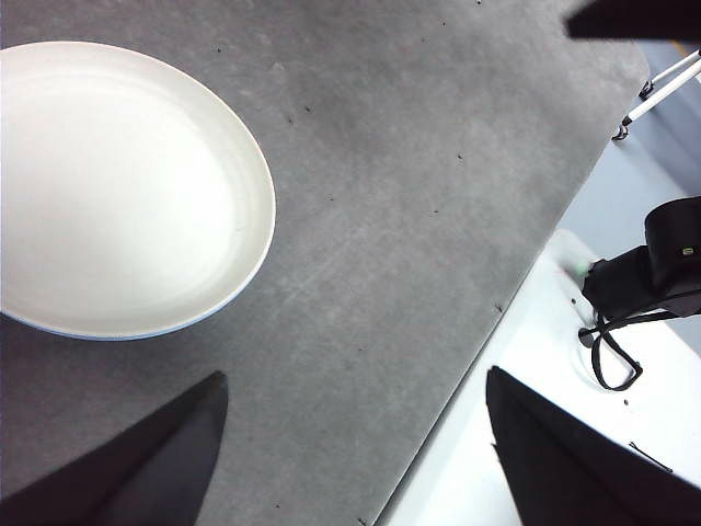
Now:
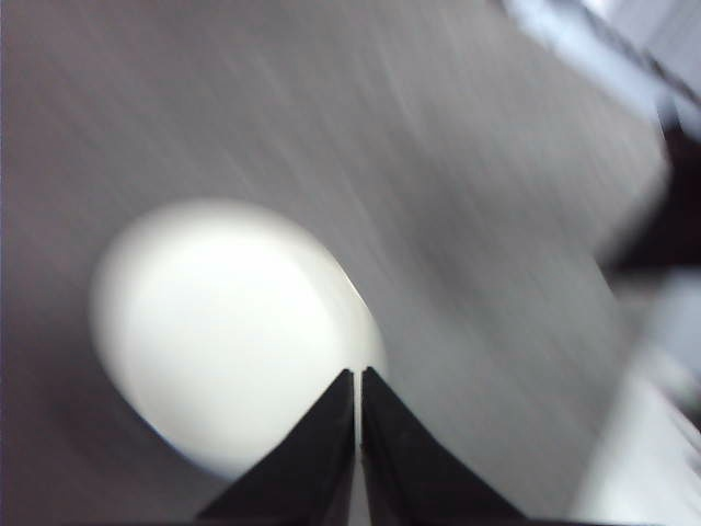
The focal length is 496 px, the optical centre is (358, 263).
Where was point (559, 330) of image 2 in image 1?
[470, 192]
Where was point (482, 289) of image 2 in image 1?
[396, 142]
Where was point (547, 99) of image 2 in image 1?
out of view
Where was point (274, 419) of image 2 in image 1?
[137, 278]
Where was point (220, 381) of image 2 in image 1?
[60, 230]
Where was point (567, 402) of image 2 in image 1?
[470, 267]
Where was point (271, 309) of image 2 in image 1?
[132, 142]
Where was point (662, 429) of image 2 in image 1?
[554, 294]
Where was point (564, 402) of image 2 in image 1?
[467, 266]
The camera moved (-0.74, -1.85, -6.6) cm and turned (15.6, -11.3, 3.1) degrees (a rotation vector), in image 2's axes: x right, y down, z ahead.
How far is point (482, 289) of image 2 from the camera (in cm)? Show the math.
In image 1: (396, 142)
Lens distortion: small
With the camera's turn undone = (396, 142) rotated by (-15.6, 11.3, -3.1) degrees = (492, 273)
Disparity in y = 273 − 289 = -16 px
Pixels from centre = 273 − 263 = 10 px
Depth = (focal length × move down − pixels from centre × move ahead) / disparity = (496 × (-1.85) − 10 × (-6.6)) / (-16) = (-917.6 − (-66)) / (-16) = -851.6 / (-16) = 53.2 cm
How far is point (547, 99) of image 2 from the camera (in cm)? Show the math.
In image 1: out of view, so can't triangulate
Estimated depth ≈ 83.9 cm
